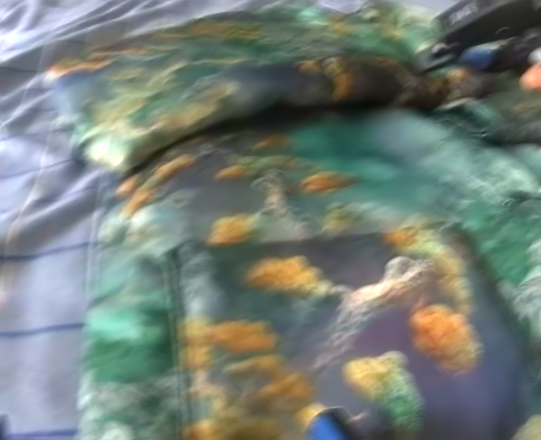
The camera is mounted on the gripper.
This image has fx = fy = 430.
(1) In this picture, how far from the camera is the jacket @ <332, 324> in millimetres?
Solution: Approx. 150 mm.
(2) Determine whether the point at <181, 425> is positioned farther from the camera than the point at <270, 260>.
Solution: Nope.
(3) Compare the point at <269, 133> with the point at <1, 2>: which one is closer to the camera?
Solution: The point at <269, 133>.
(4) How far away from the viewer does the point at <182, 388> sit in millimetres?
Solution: Approx. 126 mm.
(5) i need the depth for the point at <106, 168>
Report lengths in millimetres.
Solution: Approx. 252 mm.
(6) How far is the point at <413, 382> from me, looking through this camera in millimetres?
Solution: Approx. 133 mm.
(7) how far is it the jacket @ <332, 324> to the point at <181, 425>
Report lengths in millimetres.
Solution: Approx. 64 mm.
